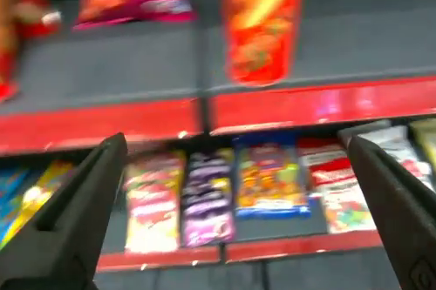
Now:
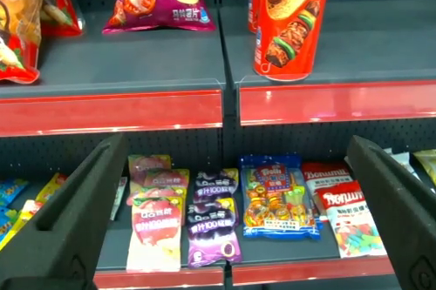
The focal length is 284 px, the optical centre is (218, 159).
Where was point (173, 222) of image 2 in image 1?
[169, 204]
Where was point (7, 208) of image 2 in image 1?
[12, 195]
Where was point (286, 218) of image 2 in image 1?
[278, 197]
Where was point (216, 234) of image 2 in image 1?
[211, 215]
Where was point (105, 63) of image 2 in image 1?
[79, 69]
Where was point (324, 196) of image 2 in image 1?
[316, 173]
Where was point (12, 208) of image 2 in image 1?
[17, 195]
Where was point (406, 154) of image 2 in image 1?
[402, 127]
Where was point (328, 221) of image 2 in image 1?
[319, 198]
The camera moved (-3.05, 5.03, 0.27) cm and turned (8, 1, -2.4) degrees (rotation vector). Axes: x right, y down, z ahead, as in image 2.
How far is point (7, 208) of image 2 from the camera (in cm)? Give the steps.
Same point in image 1: (12, 195)
Lens distortion: small
Without the rotation = (12, 195) rotated by (-8, -1, 2.4) degrees = (-3, 228)
Shift in y = 228 - 208 = 20 px
Pixels from centre = 228 - 159 = 69 px
Depth = (focal length × move down - pixels from centre × move ahead) / shift = (284 × 5.03 - 69 × 0.27) / 20 = (1428.52 - 18.63) / 20 = 1409.89 / 20 = 70.5 cm
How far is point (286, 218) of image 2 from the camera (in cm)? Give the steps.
Same point in image 1: (278, 197)
Lens distortion: small
Without the rotation = (278, 197) rotated by (-8, -1, 2.4) degrees = (272, 241)
Shift in y = 241 - 218 = 23 px
Pixels from centre = 241 - 159 = 82 px
Depth = (focal length × move down - pixels from centre × move ahead) / shift = (284 × 5.03 - 82 × 0.27) / 23 = (1428.52 - 22.14) / 23 = 1406.38 / 23 = 61.1 cm
